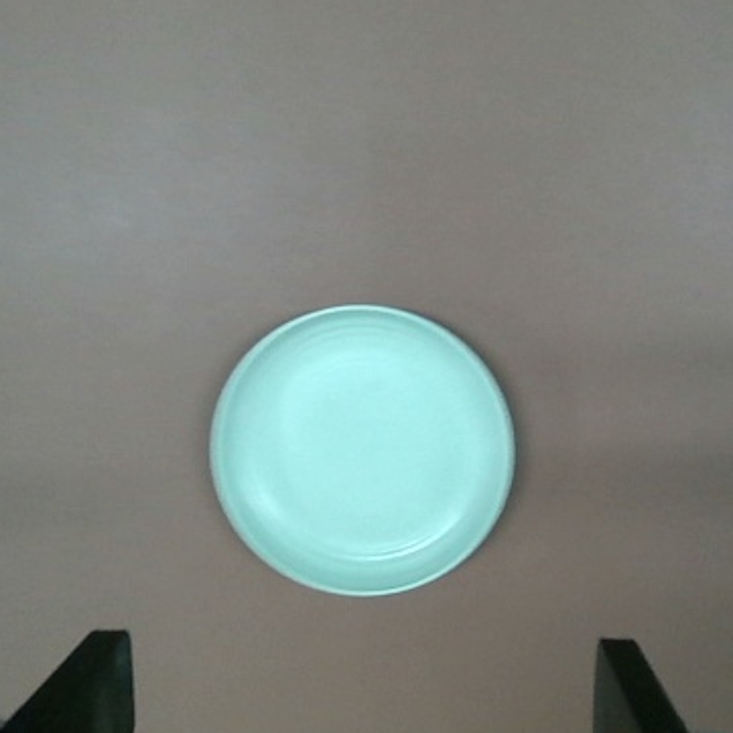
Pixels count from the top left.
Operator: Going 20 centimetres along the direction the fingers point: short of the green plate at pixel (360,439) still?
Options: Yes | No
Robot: Yes
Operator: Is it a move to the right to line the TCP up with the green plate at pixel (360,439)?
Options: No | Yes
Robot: No
